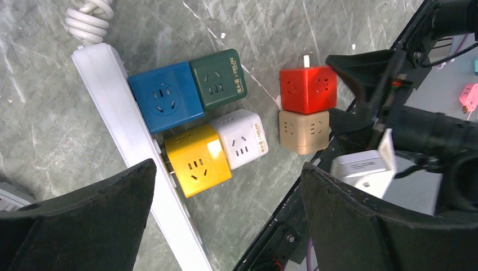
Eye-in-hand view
> To nest the long white power strip onto the green cube socket, which horizontal direction must the long white power strip move as the camera sees it: right or left?
Right.
> Which way should the camera turn, left or right, for the long white power strip to still be visible after whatever is at the centre of the current view has left the frame?
Left.
> Turn the image a quarter turn counterclockwise. Which of the tan cube plug or the long white power strip would then be further right?
The tan cube plug.
> From the camera's view, is the claim 'the green cube socket is not left of the tan cube plug' mistaken?
Yes.
> Does the tan cube plug miss out on being the more distant of it and the long white power strip from the lens?
No.
> If a horizontal line swept up the image from its bottom edge, which would it touch first, the long white power strip or the tan cube plug?
The tan cube plug.
